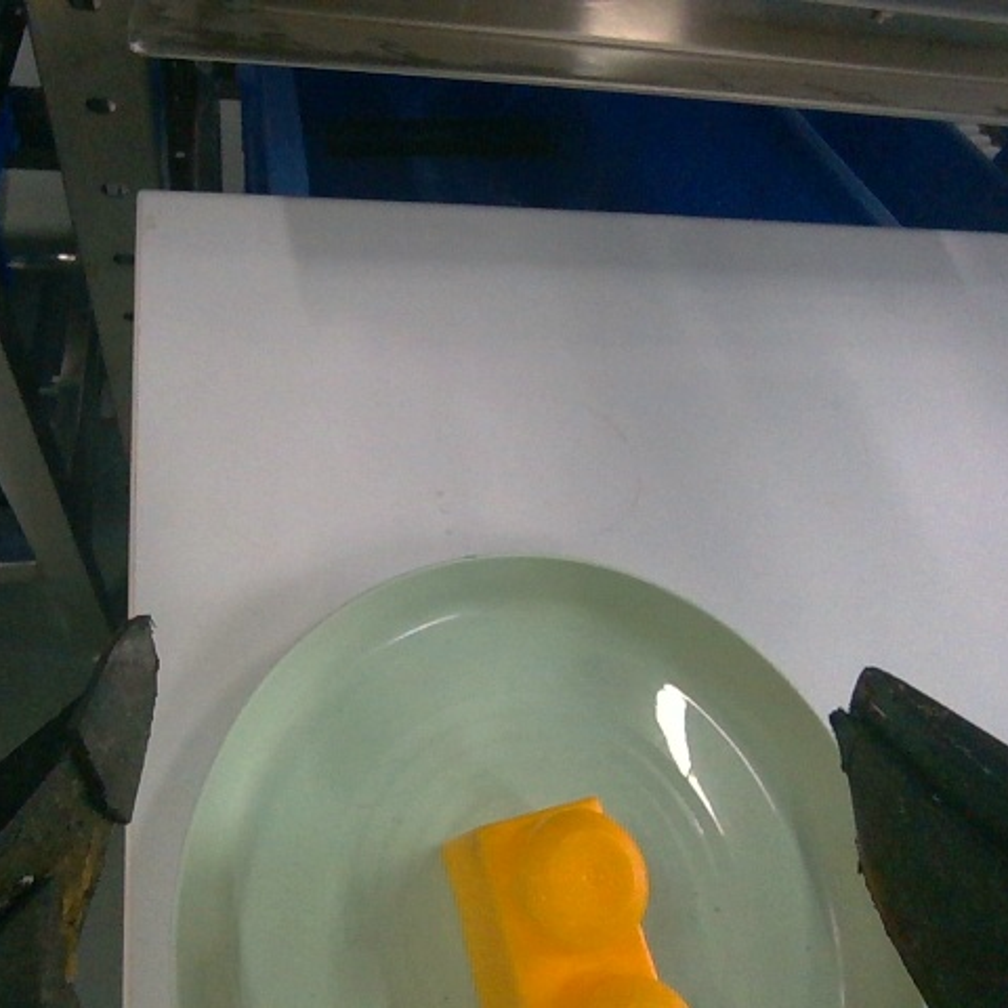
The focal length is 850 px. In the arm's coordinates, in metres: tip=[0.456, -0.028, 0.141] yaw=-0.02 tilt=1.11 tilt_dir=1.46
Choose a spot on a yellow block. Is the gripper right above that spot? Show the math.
Yellow block: pixel (551, 883)
Spot straight below the gripper: (374, 891)
Gap right in the image ≈ 0.028 m
Gap up in the image ≈ -0.006 m
Image right, in the arm's axes = (cos(yaw), sin(yaw)) = (cos(-0.02), sin(-0.02)) = (1.000, -0.020)
Image up, in the arm's axes = (-sin(yaw), cos(yaw)) = (0.020, 1.000)
Move = gap right × image right + gap up × image up = 0.028 × (1.000, -0.020) + (-0.006) × (0.020, 1.000) = (0.028, -0.007) m
Goal = tip + move = (0.456, -0.028) + (0.028, -0.007) = (0.484, -0.035) m
Distance to move = √(0.028² + (-0.007)²) = 0.029 m
Lined up (within 0.02 m)? 0.029 ≥ 0.02, so no
